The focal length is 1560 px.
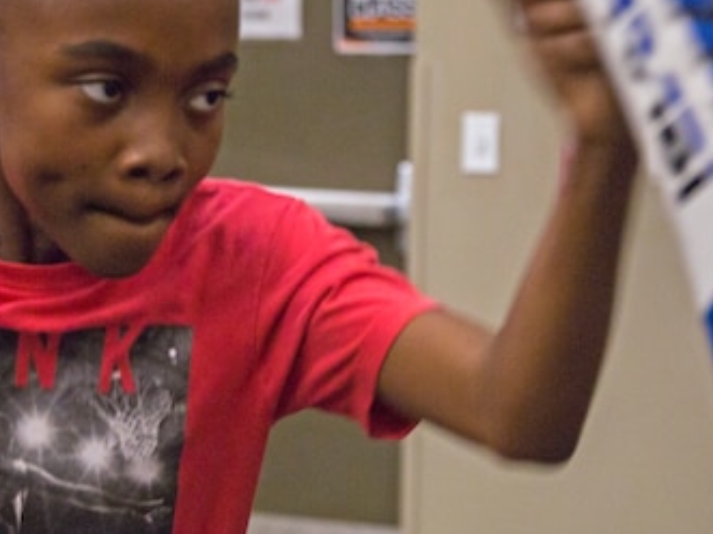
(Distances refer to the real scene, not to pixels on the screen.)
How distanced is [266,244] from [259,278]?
3 cm

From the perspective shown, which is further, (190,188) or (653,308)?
(653,308)

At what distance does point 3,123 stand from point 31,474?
0.89 ft

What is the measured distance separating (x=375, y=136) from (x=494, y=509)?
40.3 inches

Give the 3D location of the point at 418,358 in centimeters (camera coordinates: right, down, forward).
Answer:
(4, 7, 112)

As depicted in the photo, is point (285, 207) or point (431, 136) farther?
point (431, 136)

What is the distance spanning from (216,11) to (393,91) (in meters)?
2.85

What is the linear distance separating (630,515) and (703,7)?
109 inches

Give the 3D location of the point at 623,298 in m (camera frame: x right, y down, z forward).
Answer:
(0.58, 0.07, 3.37)

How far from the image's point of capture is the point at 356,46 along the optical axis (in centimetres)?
396

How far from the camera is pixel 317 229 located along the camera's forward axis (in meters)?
1.25

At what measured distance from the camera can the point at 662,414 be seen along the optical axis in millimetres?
3346

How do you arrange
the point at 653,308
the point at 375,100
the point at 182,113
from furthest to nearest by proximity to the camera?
1. the point at 375,100
2. the point at 653,308
3. the point at 182,113

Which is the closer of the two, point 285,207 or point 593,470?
point 285,207

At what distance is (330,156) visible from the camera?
13.2 feet

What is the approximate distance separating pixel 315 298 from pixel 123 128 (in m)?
0.22

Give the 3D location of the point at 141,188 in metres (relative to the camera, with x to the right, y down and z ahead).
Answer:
(-0.15, -0.05, 1.08)

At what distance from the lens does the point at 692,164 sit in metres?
0.77

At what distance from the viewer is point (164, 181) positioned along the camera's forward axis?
1.08 m

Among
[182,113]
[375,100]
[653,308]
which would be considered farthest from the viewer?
[375,100]

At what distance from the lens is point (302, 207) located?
1.28 m

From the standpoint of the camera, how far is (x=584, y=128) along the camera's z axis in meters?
0.87

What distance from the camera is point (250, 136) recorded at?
4.09 meters
